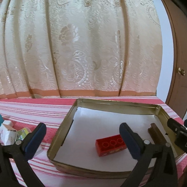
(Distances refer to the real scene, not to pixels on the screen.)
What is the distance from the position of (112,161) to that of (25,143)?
0.151 meters

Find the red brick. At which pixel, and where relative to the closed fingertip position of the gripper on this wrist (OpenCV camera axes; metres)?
(110, 144), offset (0.051, 0.055, 0.019)

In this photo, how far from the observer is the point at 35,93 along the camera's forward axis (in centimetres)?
36.5

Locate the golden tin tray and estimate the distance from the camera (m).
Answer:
[116,103], 0.261 m

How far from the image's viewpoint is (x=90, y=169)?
0.263 ft

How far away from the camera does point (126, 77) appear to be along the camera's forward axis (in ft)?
1.172

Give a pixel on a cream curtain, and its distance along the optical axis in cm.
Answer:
(70, 50), 29.3 cm

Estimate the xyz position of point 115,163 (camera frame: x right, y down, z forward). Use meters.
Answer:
(0.047, 0.130, 0.125)

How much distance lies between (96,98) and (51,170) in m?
0.315

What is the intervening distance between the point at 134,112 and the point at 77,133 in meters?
0.190

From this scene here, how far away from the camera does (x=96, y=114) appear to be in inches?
10.24

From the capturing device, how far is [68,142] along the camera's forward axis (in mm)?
166

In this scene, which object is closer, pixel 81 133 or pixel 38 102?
pixel 81 133

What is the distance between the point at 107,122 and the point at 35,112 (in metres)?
0.249

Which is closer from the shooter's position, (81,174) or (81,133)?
(81,174)

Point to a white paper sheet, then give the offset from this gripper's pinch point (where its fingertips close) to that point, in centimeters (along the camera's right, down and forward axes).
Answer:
(99, 123), offset (3.4, 3.9, 10.1)

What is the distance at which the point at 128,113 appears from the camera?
267 millimetres

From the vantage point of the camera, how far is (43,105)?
0.305 meters

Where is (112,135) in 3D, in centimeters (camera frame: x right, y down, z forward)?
(4.9, 10.0, 19.4)

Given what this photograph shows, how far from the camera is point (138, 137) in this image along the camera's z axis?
0.072 m

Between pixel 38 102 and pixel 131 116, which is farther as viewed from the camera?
pixel 38 102
